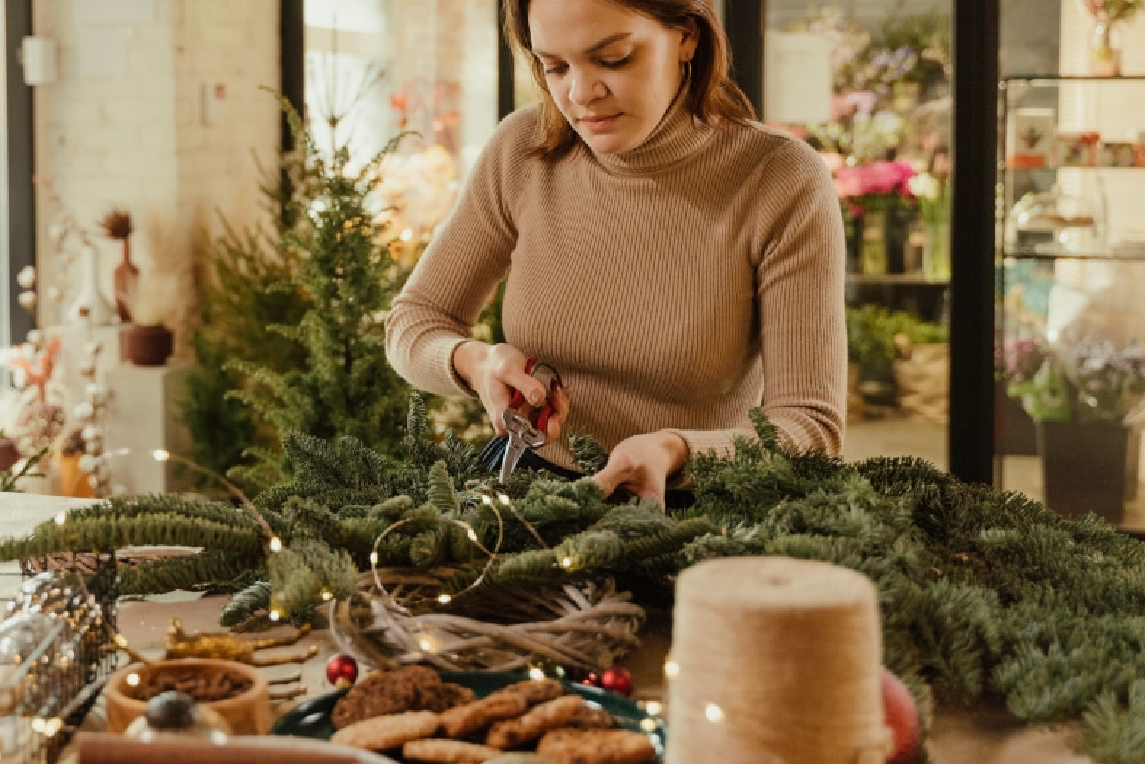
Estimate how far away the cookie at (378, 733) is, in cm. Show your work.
Endpoints: (332, 742), (439, 717)
Physical size ≈ 8.0 cm
Size in the image = sqrt((439 - 332)^2 + (742 - 717)^2) = 110 px
Focal length ≈ 1480 px
Distance from the camera = focal length * physical size / size in the image = 1480 * 8.0 / 110 = 107.6 cm
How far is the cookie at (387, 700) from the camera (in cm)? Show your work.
Endpoints: (331, 719), (454, 699)
Physical size ≈ 9.5 cm
Size in the image = sqrt((454 - 331)^2 + (719 - 699)^2) = 125 px
Distance from the camera = focal length * physical size / size in the image = 1480 * 9.5 / 125 = 112.5 cm
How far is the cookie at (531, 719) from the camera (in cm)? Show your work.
Endpoints: (487, 744), (585, 701)
Physical size ≈ 7.8 cm
Size in the image = sqrt((585 - 487)^2 + (744 - 701)^2) = 107 px
Distance from the camera = focal length * physical size / size in the image = 1480 * 7.8 / 107 = 107.9 cm
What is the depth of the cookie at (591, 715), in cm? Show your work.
Endpoints: (568, 721), (615, 724)
Physical size ≈ 3.5 cm
Size in the image = sqrt((615 - 568)^2 + (724 - 721)^2) = 47 px
Distance from the camera = focal length * physical size / size in the image = 1480 * 3.5 / 47 = 110.2 cm
